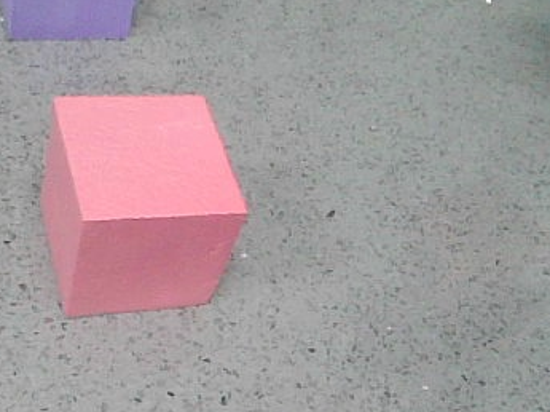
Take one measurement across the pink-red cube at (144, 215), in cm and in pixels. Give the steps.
Physical size ≈ 8.1 cm
Edges: (134, 96), (152, 309)
Apparent size = √((152 − 134)² + (309 − 96)²) = 214 px
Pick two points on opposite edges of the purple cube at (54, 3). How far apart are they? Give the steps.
Physical size ≈ 6.4 cm
Edges: (2, 3), (134, 3)
Apparent size = 134 − 2 = 132 px
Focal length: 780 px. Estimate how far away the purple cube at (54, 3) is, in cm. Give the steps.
Distance = focal length × physical size / apparent size = 780 × 6.4 / 132 = 37.8 cm
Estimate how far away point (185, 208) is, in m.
0.269
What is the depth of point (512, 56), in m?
0.465
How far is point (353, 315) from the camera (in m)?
0.331
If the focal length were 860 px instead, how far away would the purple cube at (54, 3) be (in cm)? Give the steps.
Distance = focal length × physical size / apparent size = 860 × 6.4 / 132 = 41.7 cm
